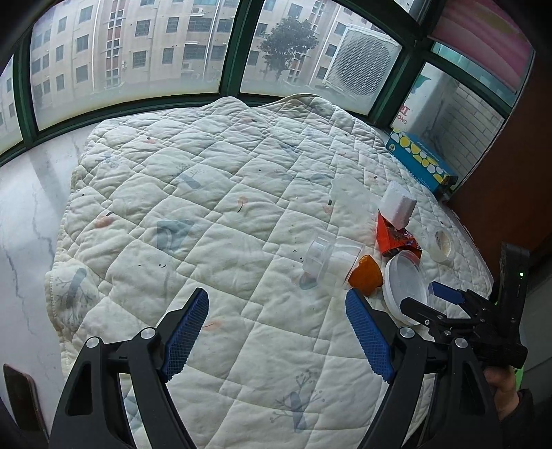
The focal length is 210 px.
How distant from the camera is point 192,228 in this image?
228mm

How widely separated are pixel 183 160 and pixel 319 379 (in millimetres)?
338

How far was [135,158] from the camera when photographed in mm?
270

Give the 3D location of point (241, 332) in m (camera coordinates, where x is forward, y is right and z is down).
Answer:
(0.177, -0.031, 0.088)

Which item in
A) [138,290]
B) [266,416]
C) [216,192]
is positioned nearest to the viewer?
[266,416]

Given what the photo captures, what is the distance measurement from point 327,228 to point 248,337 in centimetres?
17.7

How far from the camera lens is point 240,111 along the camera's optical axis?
409 millimetres

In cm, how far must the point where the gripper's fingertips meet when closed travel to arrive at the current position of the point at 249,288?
8.1

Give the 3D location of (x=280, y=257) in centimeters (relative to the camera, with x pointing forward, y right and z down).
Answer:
(23.7, 0.5, 2.5)

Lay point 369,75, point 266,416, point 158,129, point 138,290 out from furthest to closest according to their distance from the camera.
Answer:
point 369,75 → point 158,129 → point 138,290 → point 266,416

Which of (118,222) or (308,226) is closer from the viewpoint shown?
(118,222)

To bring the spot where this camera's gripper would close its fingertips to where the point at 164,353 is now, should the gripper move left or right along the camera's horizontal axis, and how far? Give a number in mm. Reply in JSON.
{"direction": "left", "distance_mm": 41}

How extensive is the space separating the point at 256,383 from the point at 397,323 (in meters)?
0.184

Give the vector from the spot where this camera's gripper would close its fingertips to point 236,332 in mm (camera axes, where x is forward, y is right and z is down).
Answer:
(45, -35, 53)

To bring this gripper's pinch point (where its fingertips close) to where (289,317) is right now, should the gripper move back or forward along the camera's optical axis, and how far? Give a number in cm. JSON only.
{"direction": "forward", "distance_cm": 6.7}

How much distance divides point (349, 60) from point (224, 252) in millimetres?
731

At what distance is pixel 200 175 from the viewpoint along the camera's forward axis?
0.925 feet

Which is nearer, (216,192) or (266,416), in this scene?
(266,416)

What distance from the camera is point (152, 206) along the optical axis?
0.752ft

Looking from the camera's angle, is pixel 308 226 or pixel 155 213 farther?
pixel 308 226

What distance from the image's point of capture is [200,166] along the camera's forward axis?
0.293 m

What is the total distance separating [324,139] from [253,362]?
47.3cm

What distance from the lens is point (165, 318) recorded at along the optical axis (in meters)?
0.081

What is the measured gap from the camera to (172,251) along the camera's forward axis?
0.204 meters

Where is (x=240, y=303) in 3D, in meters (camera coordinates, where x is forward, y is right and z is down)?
(0.194, -0.033, 0.065)

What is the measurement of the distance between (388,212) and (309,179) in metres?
0.142

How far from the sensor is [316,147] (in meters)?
0.424
